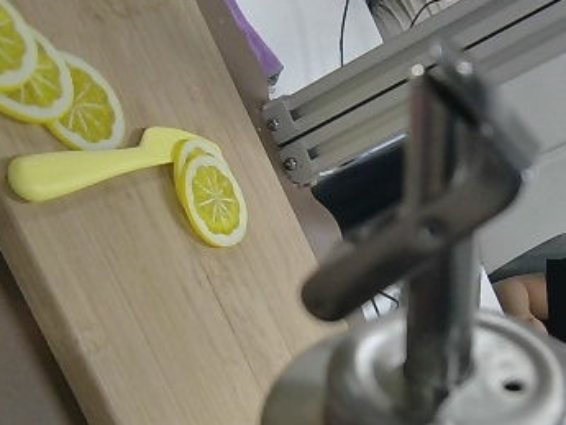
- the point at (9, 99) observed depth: 0.37 meters
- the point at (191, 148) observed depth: 0.46 meters
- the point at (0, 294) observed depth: 0.35 meters
